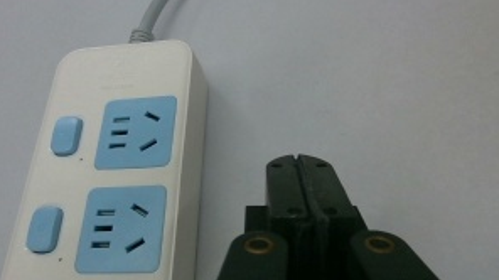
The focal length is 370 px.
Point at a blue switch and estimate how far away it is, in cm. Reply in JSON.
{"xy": [68, 125], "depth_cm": 16.2}
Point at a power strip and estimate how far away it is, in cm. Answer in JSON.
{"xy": [103, 243], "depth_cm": 14.2}
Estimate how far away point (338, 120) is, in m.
0.181
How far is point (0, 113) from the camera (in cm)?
21.1
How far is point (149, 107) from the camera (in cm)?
16.2
